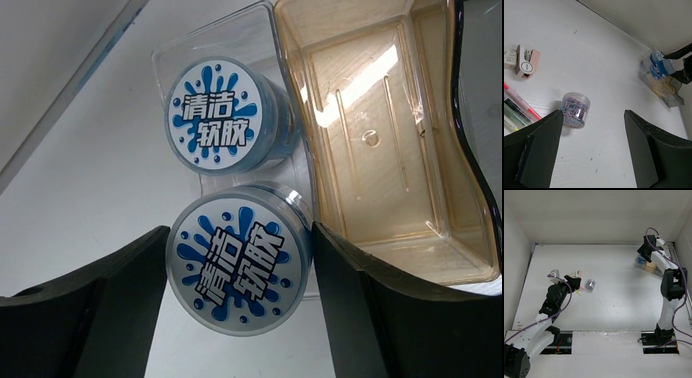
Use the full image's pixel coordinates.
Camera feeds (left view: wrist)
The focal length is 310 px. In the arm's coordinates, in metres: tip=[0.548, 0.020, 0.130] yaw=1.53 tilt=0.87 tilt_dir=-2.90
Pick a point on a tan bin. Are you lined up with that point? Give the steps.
Tan bin: at (376, 134)
Where the gripper would land if it went straight down: (241, 231)
Gap right in the image ~ 0.066 m
Gap up in the image ~ 0.054 m
Image right, in the arm's axes = (cos(yaw), sin(yaw)) = (cos(1.53), sin(1.53)) = (0.041, 0.999)
Image up, in the arm's axes = (-sin(yaw), cos(yaw)) = (-0.999, 0.041)
Move = gap right * image right + gap up * image up = 0.066 * (0.041, 0.999) + 0.054 * (-0.999, 0.041) = (-0.051, 0.068) m
Goal = tip + move = (0.548, 0.020) + (-0.051, 0.068) = (0.497, 0.088) m
Distance to move = sqrt((-0.051)**2 + 0.068**2) = 0.085 m
Lined up (within 0.02 m)? 0.085 >= 0.02, so no
